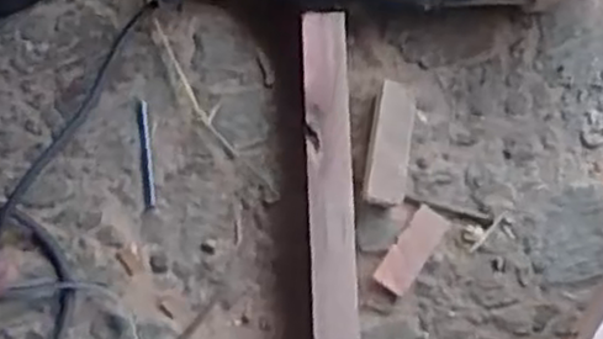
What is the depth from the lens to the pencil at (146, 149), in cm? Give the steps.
Opposite edges: (141, 99), (150, 212)
Actual size across the line of sight ≈ 7.8 cm
Apparent size = sqrt((150 - 141)^2 + (212 - 99)^2) = 113 px
Focal length ≈ 890 px
Depth = focal length * actual size / apparent size = 890 * 7.8 / 113 = 61.4 cm
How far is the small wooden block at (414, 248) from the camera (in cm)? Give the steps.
Opposite edges: (437, 213), (383, 293)
Actual size across the line of sight ≈ 6.5 cm
Apparent size = sqrt((437 - 383)^2 + (293 - 213)^2) = 97 px
Depth = focal length * actual size / apparent size = 890 * 6.5 / 97 = 59.6 cm
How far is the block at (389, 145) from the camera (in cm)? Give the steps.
Opposite edges: (397, 81), (381, 209)
Actual size across the line of sight ≈ 8.8 cm
Apparent size = sqrt((397 - 381)^2 + (209 - 81)^2) = 129 px
Depth = focal length * actual size / apparent size = 890 * 8.8 / 129 = 60.7 cm
